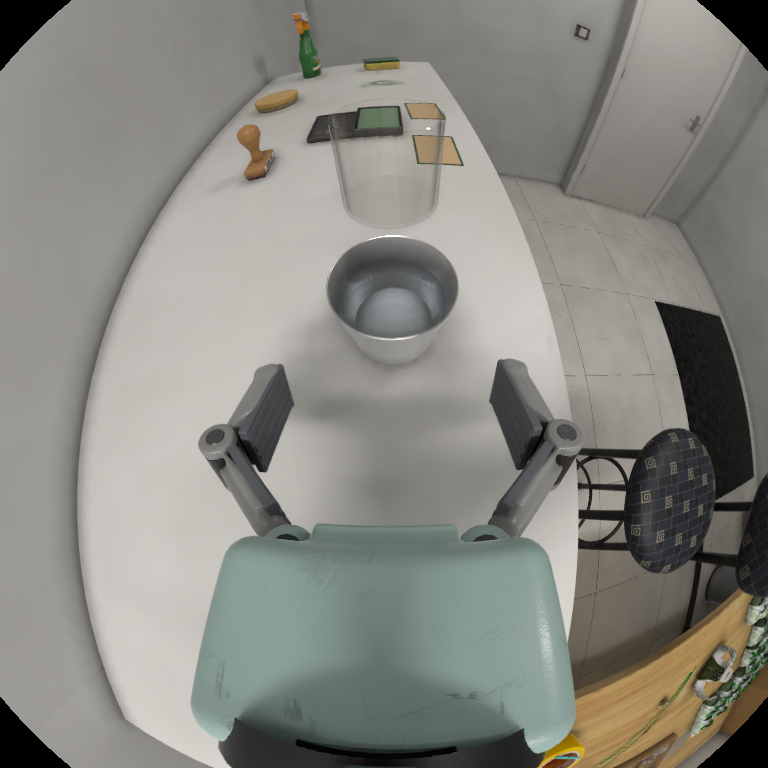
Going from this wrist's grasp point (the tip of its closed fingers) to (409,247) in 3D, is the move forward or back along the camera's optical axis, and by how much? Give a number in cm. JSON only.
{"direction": "forward", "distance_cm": 5.2}

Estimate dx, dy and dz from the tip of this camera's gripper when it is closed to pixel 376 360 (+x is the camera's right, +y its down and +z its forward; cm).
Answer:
(-0.8, -1.6, 8.3)

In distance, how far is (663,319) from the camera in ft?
3.997

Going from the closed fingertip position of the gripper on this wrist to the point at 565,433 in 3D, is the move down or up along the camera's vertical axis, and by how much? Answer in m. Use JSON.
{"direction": "down", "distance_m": 0.018}

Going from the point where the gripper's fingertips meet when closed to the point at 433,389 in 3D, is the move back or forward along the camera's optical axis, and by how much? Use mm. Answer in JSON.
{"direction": "forward", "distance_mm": 75}

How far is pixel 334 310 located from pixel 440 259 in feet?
0.251

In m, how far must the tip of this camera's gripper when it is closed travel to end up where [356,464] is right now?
0.086

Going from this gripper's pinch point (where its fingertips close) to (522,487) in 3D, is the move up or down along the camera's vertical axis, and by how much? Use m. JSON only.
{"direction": "down", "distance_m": 0.030}

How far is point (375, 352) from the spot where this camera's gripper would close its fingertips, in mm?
60

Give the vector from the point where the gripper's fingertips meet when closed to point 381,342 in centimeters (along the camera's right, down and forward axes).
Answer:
(-0.4, -2.2, 2.8)

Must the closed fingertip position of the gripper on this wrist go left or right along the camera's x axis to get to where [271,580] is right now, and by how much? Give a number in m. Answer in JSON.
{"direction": "left", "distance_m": 0.024}

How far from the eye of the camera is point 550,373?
0.690 feet

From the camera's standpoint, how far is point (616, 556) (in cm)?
88.1

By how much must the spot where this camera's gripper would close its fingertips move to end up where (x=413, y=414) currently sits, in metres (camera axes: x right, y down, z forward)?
(0.018, 0.022, 0.070)

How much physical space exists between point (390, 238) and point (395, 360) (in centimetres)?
8.4

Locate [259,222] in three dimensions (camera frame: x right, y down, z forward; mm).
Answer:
(-139, -180, 280)

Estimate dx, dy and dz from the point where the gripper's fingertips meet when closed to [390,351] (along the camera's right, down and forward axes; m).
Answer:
(0.001, -0.019, 0.046)

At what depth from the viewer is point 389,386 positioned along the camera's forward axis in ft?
0.701

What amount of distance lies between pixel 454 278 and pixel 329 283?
0.076 meters

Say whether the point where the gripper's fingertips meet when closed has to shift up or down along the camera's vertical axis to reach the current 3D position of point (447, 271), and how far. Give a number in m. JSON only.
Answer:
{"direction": "up", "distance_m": 0.071}
